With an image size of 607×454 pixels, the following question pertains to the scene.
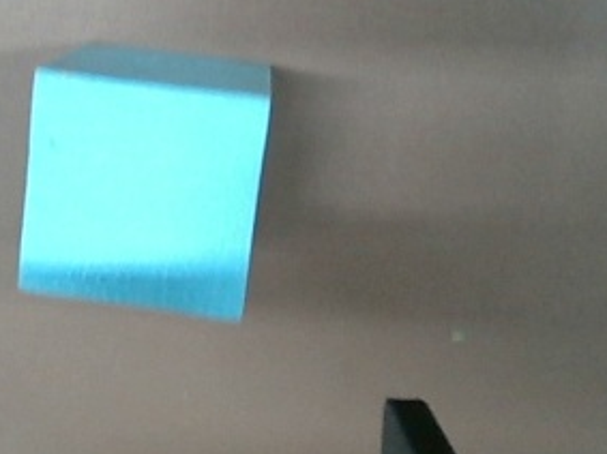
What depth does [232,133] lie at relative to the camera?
0.20 meters

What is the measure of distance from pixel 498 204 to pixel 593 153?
1.27 inches

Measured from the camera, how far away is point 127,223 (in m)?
0.21

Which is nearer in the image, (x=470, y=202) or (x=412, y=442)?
(x=412, y=442)

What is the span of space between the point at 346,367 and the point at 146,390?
6.9 cm

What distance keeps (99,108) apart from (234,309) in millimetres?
62

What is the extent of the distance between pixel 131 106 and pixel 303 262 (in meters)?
0.10

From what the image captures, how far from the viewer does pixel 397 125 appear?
0.26 metres

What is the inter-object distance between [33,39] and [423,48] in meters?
0.12

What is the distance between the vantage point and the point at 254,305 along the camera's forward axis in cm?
28.2

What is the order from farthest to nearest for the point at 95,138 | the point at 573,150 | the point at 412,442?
1. the point at 573,150
2. the point at 95,138
3. the point at 412,442

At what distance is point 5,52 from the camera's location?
25.3 cm

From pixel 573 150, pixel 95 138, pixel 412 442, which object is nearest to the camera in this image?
pixel 412 442

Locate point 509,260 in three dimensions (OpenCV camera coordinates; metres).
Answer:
(0.064, 0.010, 0.279)

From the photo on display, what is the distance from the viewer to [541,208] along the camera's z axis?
27.4cm

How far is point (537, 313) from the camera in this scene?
0.935 feet

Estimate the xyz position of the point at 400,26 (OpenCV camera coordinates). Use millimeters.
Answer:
(29, -62, 255)

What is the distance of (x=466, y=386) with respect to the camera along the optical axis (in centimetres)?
29.2

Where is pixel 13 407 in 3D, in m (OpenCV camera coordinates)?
(-0.103, 0.064, 0.292)

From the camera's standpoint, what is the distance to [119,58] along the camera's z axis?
23.2 centimetres

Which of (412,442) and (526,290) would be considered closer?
(412,442)

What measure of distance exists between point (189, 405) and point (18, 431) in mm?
63
